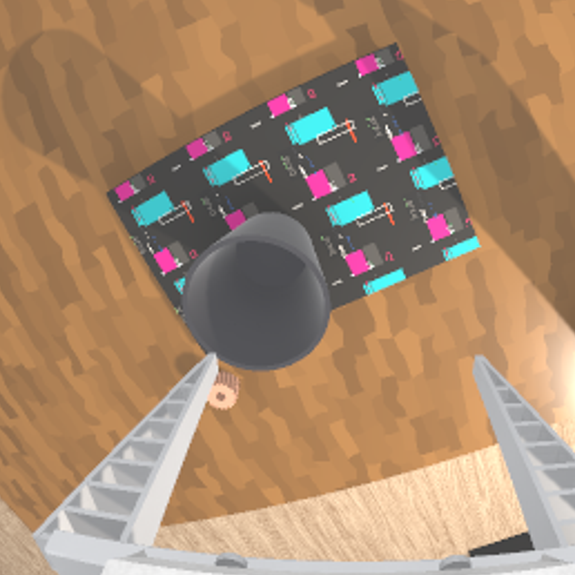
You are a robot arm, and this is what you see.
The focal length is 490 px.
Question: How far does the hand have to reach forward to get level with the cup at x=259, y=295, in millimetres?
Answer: 159 millimetres.

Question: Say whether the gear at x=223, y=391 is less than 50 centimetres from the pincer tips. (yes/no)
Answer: Yes.

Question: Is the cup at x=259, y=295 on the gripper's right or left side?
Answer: Left.

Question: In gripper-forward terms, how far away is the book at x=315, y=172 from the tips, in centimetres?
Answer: 17.4 centimetres.

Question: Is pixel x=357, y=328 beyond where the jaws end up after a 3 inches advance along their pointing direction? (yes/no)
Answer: Yes.

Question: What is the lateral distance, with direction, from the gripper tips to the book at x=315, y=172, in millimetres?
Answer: Left 20 millimetres.

